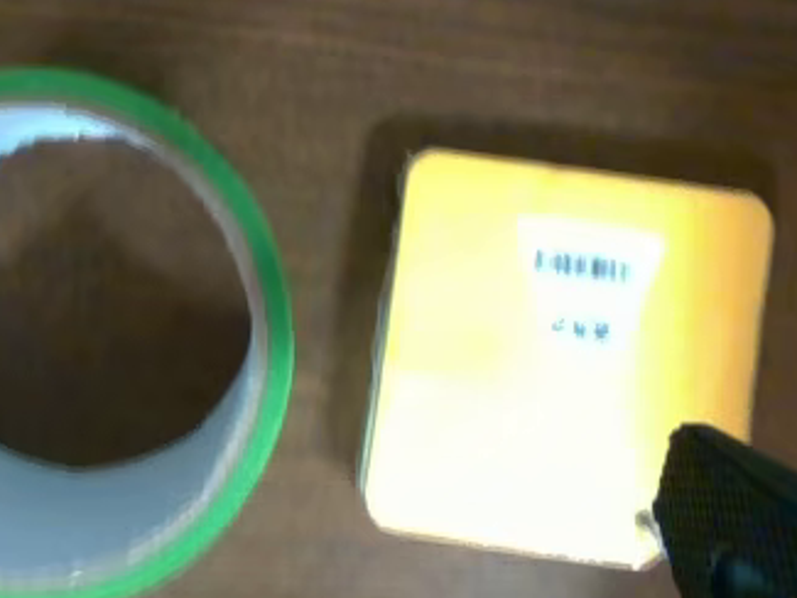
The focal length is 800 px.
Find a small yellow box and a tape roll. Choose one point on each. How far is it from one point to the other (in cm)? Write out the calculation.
Small yellow box: at (572, 319), depth: about 16.7 cm
Tape roll: at (28, 540), depth: about 14.2 cm
Offset across the image: about 11.2 cm
Depth offset = 16.7 - 14.2 = 2.5 cm
Total distance = sqrt(offset across the image^2 + depth offset^2) = sqrt(11.2^2 + 2.5^2) = 11.5 cm
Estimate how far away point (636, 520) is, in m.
0.17
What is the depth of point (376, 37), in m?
0.18
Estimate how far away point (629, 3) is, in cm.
18.3
